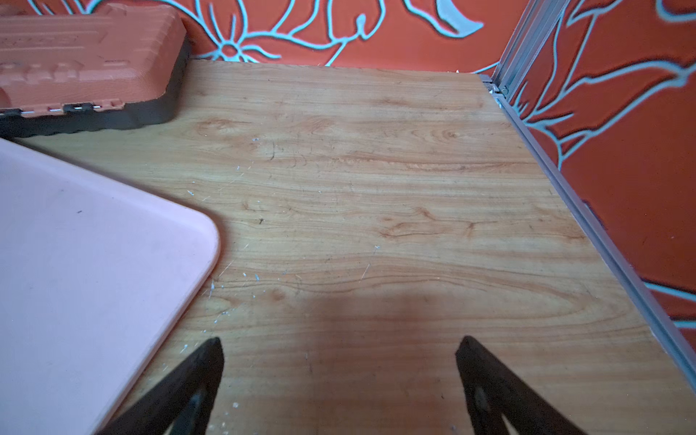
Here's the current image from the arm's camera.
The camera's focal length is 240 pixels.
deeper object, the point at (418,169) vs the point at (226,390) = point at (418,169)
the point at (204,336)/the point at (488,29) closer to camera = point at (204,336)
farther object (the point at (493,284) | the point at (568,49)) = point at (568,49)
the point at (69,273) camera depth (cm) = 16.8
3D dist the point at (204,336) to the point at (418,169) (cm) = 22.3
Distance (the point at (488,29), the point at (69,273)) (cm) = 58.5
